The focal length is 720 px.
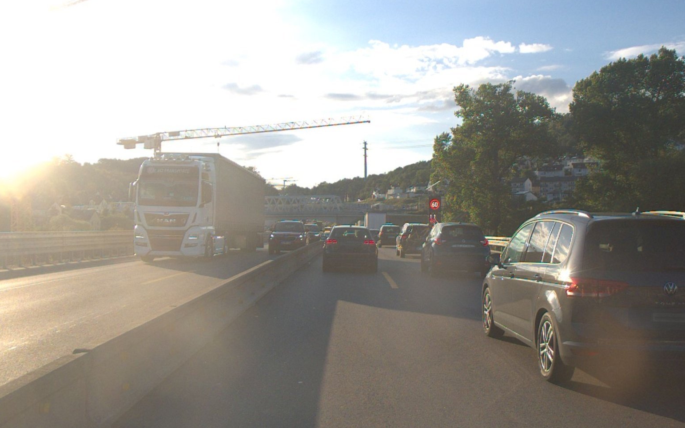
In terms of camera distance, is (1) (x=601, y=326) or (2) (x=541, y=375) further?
(2) (x=541, y=375)

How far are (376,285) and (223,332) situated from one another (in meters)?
8.19

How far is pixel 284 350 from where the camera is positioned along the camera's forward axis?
8387 mm

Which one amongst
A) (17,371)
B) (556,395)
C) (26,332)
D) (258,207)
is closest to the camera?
(556,395)

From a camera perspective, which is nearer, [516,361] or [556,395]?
[556,395]

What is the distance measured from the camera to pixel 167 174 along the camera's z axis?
26.6 meters

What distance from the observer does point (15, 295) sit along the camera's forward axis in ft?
46.8

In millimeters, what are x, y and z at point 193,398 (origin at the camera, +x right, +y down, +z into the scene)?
(-1284, 1510, 6203)

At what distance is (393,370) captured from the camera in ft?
24.1

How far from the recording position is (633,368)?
573 cm

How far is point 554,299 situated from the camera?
19.4 feet

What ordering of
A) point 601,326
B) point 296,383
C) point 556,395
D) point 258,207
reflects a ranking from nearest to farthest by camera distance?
point 601,326 < point 556,395 < point 296,383 < point 258,207

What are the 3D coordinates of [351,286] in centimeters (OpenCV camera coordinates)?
(22, 164, 1704)

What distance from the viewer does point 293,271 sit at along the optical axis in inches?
804

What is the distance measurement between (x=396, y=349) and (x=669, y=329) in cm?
349

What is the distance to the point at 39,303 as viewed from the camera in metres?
13.0

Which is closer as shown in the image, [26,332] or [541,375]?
[541,375]

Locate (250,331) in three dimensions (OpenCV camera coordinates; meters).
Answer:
(-1.26, 1.53, 9.87)

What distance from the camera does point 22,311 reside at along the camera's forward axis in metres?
11.8

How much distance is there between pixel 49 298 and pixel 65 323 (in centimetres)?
384

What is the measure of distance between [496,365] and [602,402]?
1874 millimetres

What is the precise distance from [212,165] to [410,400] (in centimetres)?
2360

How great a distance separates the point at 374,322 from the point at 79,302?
574cm
